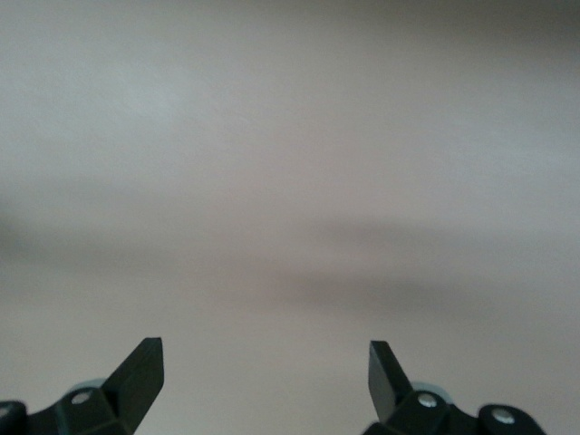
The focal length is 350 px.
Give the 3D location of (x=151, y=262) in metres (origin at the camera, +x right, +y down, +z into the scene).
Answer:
(-0.190, 0.059, 0.473)

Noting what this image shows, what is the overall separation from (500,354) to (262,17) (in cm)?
55.7

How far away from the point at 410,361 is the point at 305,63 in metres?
0.43

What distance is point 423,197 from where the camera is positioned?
1.510 ft

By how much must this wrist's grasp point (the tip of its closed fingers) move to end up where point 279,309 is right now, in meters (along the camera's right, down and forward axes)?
(-0.007, 0.066, 0.322)

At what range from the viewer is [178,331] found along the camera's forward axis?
48.9 centimetres

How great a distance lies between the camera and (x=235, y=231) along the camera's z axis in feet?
1.53

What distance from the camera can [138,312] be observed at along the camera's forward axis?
0.48 metres

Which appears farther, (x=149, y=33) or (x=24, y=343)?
(x=24, y=343)

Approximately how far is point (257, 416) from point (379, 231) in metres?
0.32

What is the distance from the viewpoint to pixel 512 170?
45.5 cm

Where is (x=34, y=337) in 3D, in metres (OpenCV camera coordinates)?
(-0.362, 0.167, 0.489)

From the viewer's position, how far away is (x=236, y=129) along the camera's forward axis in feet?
1.46

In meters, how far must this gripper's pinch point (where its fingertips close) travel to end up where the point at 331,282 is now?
0.32

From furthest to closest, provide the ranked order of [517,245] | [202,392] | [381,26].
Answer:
[202,392] → [517,245] → [381,26]

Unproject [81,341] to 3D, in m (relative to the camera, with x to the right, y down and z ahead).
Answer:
(-0.298, 0.173, 0.490)

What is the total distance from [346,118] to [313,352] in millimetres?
324

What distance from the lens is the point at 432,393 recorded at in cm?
10.6

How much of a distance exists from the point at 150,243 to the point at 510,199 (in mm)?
482

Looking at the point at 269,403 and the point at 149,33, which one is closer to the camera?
the point at 149,33

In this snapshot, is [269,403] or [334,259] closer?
[334,259]

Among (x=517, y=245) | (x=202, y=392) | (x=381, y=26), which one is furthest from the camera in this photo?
(x=202, y=392)

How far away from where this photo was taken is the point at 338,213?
46.3cm

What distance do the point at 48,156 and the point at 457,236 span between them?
547 mm

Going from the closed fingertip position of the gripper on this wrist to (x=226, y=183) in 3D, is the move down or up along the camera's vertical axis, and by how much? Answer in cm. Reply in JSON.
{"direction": "up", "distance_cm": 10.6}

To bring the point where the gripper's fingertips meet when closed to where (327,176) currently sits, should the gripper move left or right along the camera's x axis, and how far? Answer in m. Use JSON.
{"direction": "right", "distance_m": 0.056}

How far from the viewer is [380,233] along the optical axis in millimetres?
468
